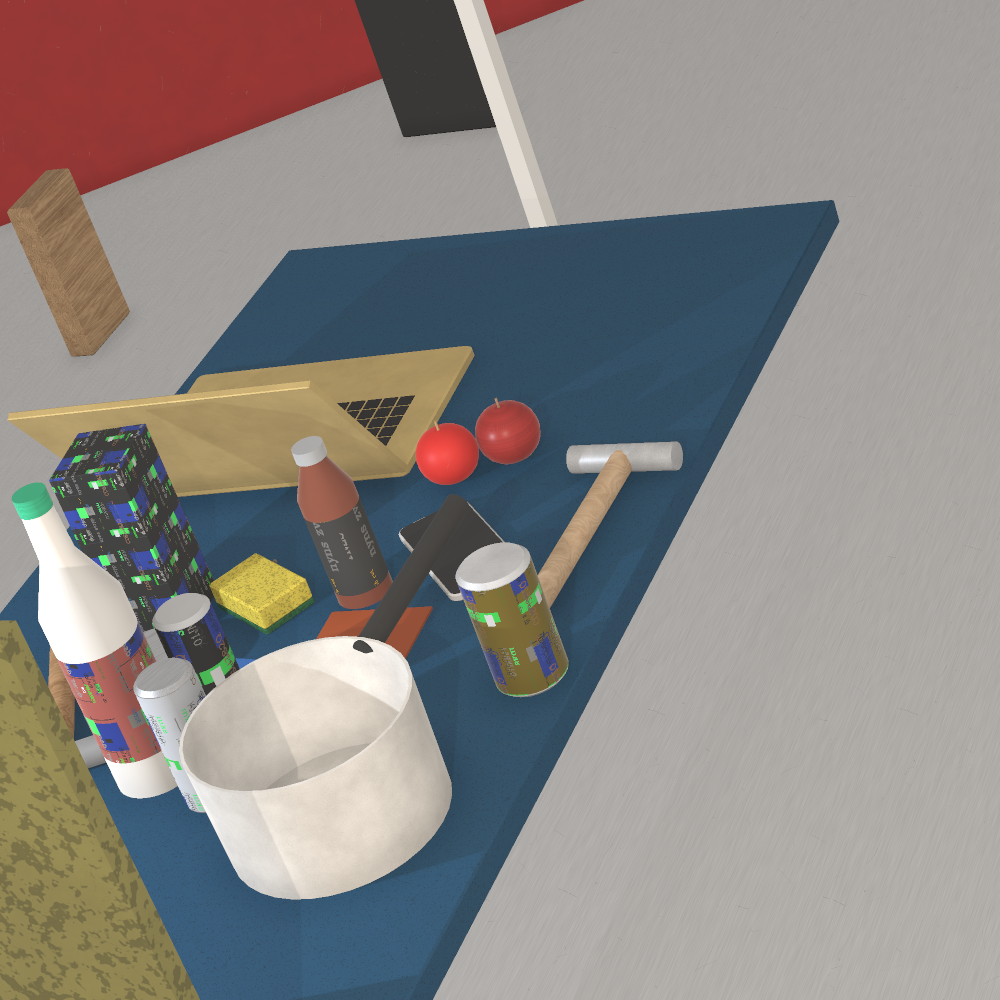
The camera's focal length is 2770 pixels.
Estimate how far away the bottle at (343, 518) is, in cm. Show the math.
Real size ≈ 5.3 cm
Edge pixels: (310, 532), (364, 510)
Size in pixels = √((364 − 310)² + (532 − 510)²) = 58 px
Depth = focal length × real size / size in pixels = 2770 × 5.3 / 58 = 253.1 cm
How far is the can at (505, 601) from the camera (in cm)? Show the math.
Real size ≈ 13.5 cm
Edge pixels: (485, 546), (539, 693)
Size in pixels = √((539 − 485)² + (693 − 546)²) = 157 px
Depth = focal length × real size / size in pixels = 2770 × 13.5 / 157 = 238.2 cm
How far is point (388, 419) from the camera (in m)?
2.83
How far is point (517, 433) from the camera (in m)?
2.67
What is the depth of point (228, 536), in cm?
275.4
